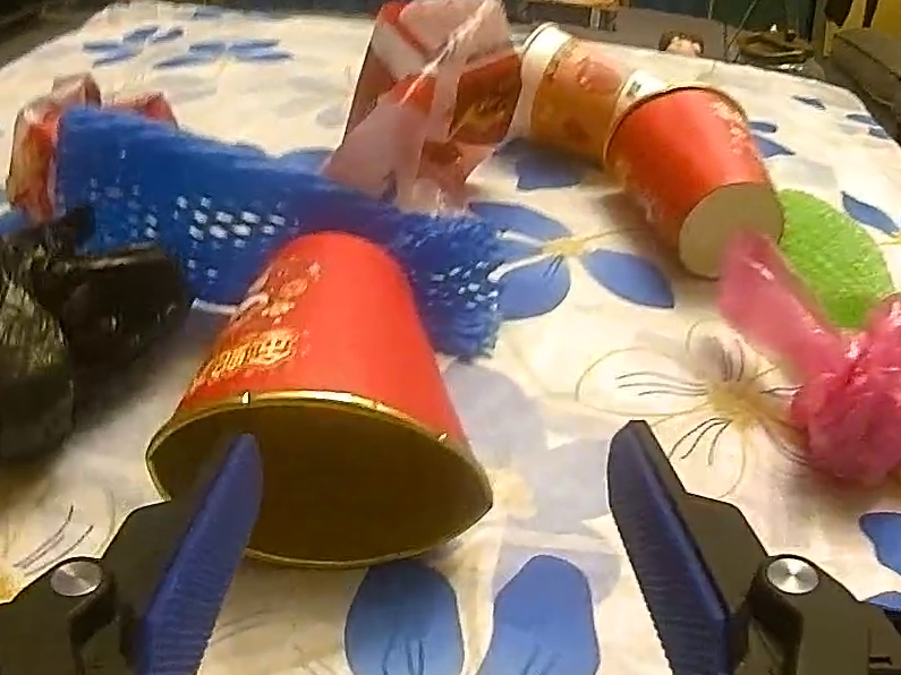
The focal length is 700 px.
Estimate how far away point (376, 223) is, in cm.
23.7
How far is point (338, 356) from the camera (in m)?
0.16
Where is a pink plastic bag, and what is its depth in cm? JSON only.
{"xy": [884, 395], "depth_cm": 17.6}
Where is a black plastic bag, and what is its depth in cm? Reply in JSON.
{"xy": [34, 329], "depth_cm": 18.9}
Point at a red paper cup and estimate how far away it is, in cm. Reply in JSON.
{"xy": [323, 365], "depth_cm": 15.9}
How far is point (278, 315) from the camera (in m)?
0.18
